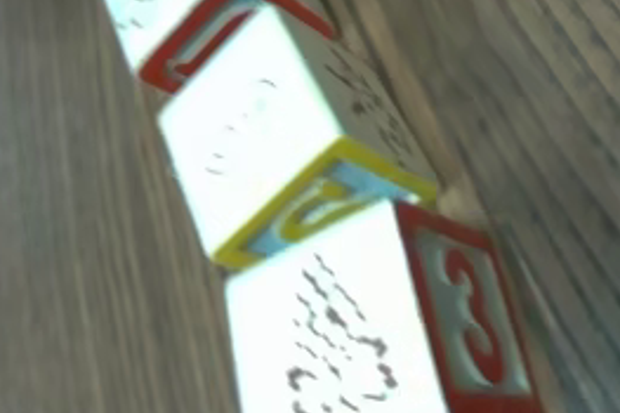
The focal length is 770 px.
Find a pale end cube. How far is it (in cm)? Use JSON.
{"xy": [376, 324], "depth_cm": 9.5}
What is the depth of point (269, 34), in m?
0.12
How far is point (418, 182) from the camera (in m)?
0.12
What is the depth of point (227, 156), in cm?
11.8
